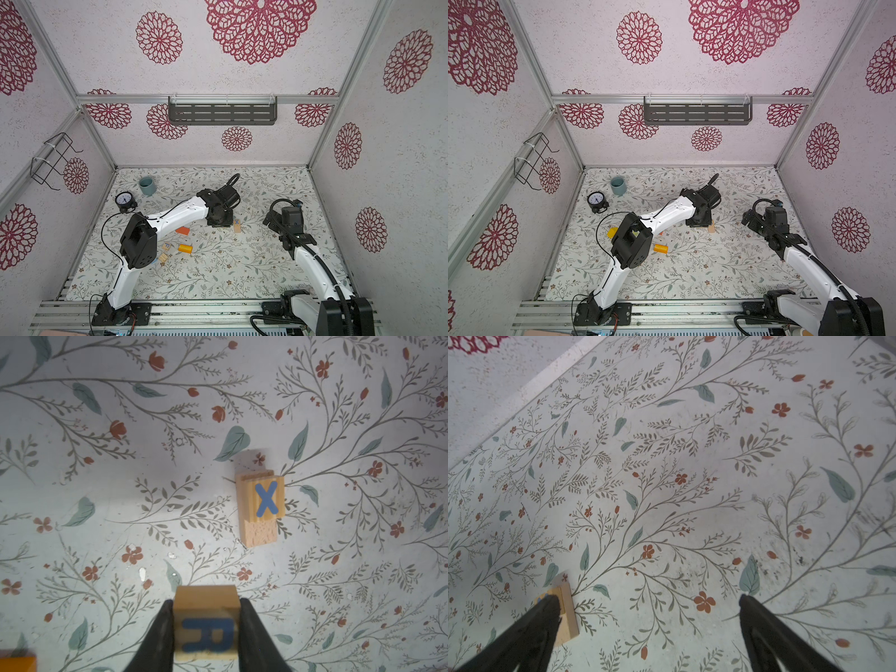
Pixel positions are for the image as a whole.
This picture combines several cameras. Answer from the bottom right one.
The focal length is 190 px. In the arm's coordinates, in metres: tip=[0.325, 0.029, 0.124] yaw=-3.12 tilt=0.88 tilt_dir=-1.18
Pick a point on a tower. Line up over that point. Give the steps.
Tower: pixel (567, 612)
Spot straight below the gripper: (692, 587)
Offset right in the image ~ -0.149 m
Offset up in the image ~ -0.029 m
Image right, in the arm's axes = (cos(yaw), sin(yaw)) = (cos(-3.12), sin(-3.12)) = (-1.000, -0.022)
Image up, in the arm's axes = (-sin(yaw), cos(yaw)) = (0.022, -1.000)
Move = offset right * image right + offset up * image up = -0.149 * (-1.000, -0.022) + (-0.029) * (0.022, -1.000) = (0.148, 0.032) m
New position = tip + move = (0.325, 0.029) + (0.148, 0.032) = (0.473, 0.061) m
Distance to move = sqrt(0.148**2 + 0.032**2) = 0.151 m
Lined up before moving (within 0.02 m)? 0.151 >= 0.02, so no
